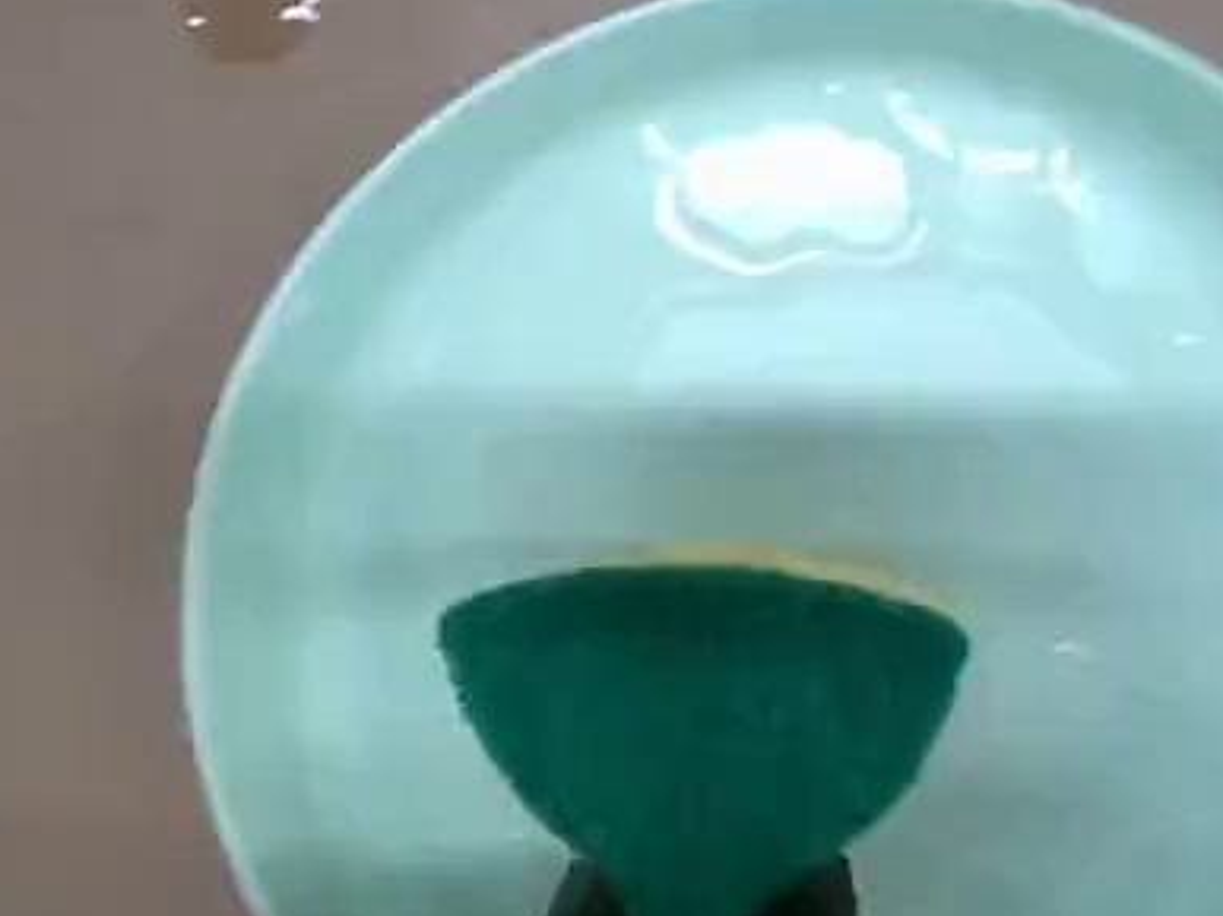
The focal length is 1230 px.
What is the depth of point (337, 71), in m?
0.173
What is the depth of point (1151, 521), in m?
0.180
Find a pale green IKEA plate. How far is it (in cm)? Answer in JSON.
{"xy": [926, 277], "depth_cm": 17.4}
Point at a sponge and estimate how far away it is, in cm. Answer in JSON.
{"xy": [708, 717], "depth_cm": 12.7}
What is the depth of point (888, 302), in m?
0.175
